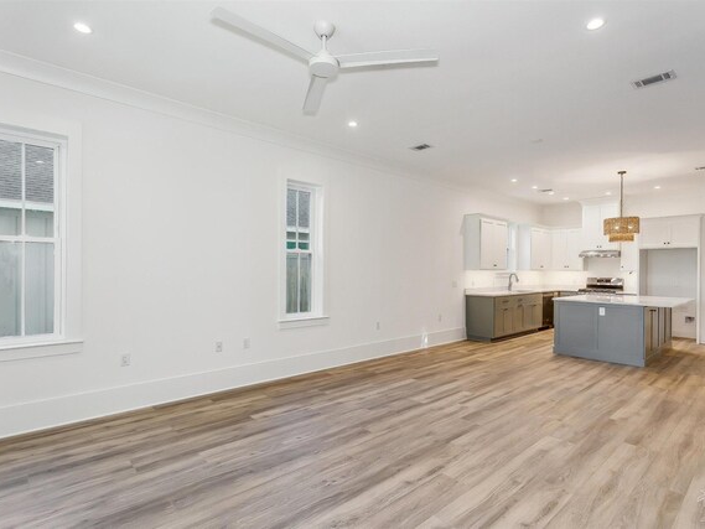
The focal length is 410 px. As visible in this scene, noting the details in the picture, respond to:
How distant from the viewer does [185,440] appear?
3.22 metres

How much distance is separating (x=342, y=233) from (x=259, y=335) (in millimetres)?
1800

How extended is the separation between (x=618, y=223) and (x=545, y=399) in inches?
129

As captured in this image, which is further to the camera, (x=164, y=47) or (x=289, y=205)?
(x=289, y=205)

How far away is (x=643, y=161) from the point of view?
5.69 m

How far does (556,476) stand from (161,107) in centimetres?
458

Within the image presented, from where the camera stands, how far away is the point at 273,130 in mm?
4852

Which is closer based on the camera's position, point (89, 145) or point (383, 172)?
point (89, 145)

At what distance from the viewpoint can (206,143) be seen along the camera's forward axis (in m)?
4.39

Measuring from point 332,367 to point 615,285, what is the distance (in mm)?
6437

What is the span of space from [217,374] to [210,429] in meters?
1.05

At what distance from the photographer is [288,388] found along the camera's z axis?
4.52 meters

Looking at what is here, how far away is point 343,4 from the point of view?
8.25ft

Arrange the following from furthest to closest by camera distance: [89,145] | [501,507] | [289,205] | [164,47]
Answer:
1. [289,205]
2. [89,145]
3. [164,47]
4. [501,507]

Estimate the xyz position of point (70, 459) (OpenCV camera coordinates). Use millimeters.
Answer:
(-1978, 1366, 2937)

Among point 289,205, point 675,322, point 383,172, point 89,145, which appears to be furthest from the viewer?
point 675,322

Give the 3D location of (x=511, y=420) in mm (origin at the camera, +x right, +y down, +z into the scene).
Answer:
(1407, 1382, 3526)

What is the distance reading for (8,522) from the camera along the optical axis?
2236mm

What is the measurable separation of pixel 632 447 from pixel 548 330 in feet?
19.4

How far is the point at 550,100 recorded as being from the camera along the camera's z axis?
12.5ft

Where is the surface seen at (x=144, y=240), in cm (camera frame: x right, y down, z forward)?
(-200, -23, 400)

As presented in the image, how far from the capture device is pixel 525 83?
3489 mm
